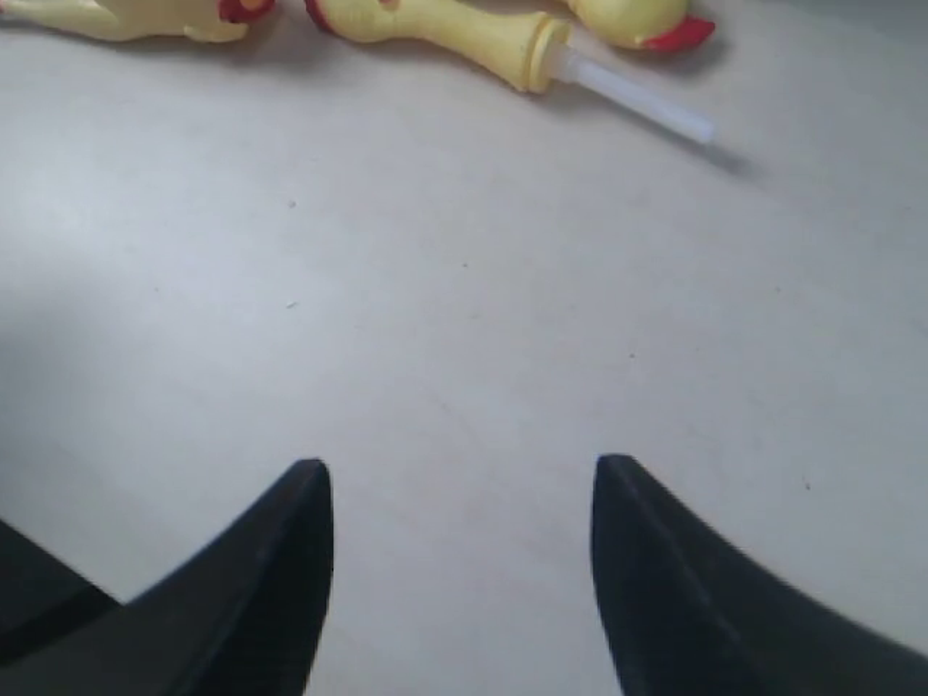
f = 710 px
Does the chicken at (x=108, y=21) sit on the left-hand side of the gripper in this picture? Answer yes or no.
Yes
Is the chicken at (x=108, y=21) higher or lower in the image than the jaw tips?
Higher
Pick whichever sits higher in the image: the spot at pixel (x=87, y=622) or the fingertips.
The fingertips
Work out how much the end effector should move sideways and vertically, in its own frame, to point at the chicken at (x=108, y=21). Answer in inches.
left by 8.2, up by 3.4
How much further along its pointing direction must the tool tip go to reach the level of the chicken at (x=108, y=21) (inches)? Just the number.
14.5
